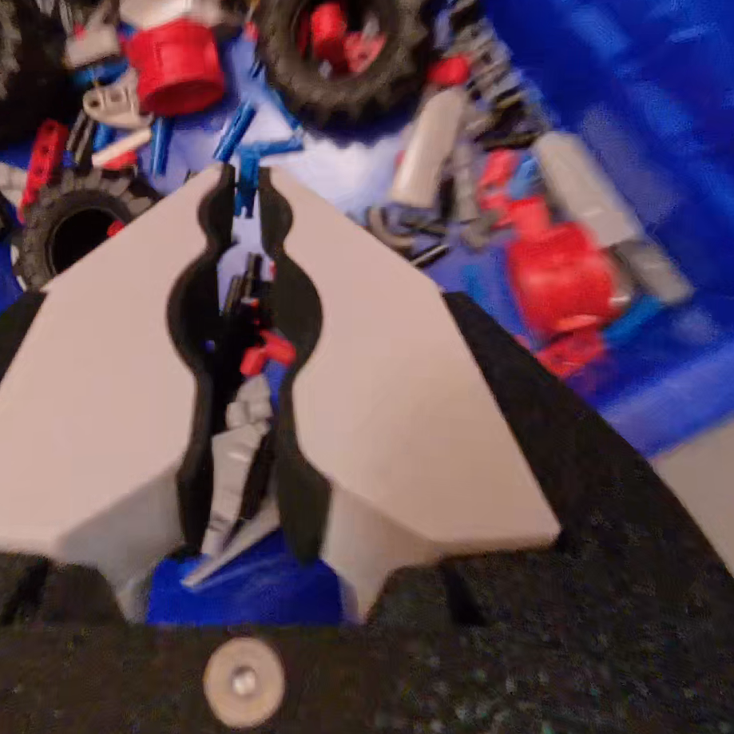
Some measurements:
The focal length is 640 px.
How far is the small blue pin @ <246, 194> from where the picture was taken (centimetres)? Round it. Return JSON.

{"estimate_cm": 12}

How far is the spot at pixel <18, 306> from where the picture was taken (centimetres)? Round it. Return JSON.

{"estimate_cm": 9}

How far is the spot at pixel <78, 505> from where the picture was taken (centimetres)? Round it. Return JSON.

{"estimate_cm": 7}

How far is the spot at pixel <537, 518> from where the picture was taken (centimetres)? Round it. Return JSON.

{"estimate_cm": 8}

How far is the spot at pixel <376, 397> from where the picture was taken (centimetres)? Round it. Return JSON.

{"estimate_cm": 8}

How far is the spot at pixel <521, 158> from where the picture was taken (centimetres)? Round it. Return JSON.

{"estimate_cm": 21}

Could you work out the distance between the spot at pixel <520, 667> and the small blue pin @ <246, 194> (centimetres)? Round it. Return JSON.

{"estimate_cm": 9}

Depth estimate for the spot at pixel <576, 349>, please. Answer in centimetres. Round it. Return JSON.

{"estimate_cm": 21}

